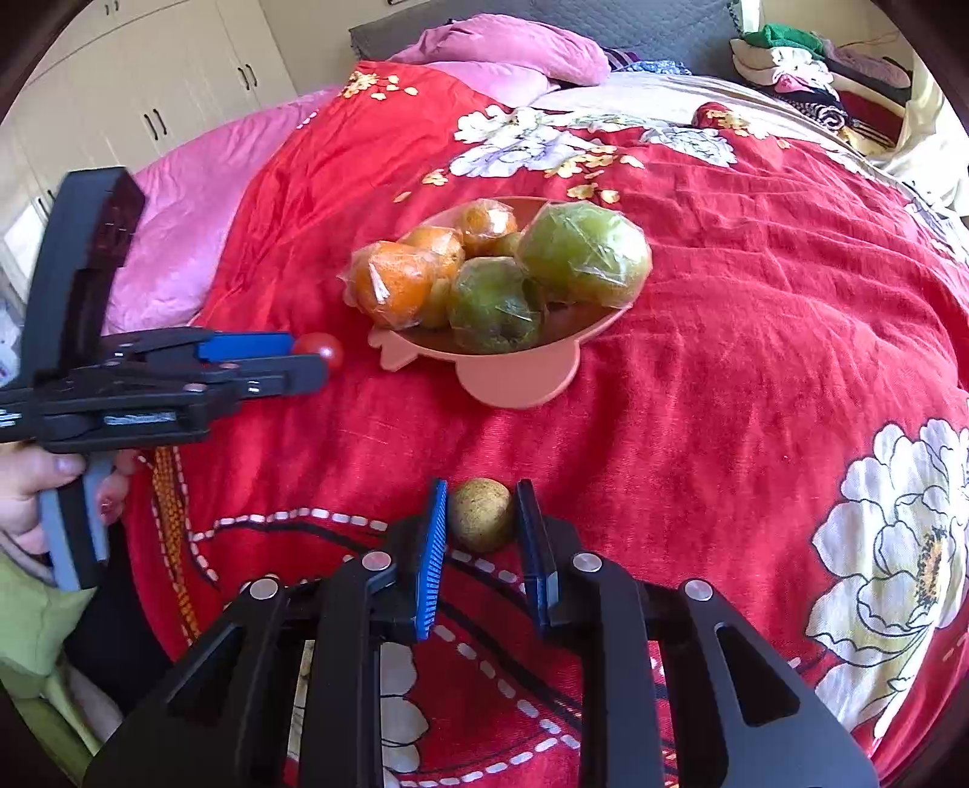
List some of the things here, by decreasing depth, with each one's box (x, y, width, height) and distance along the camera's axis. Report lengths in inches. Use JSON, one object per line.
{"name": "orange wrapped fruit", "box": [455, 199, 63, 59], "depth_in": 7.6}
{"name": "orange wrapped fruit", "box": [401, 226, 64, 103], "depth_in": 7.5}
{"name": "orange wrapped fruit", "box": [343, 241, 99, 89], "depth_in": 6.1}
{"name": "green wrapped fruit", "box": [448, 257, 96, 96], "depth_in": 5.7}
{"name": "green wrapped fruit", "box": [517, 202, 135, 106], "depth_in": 4.6}

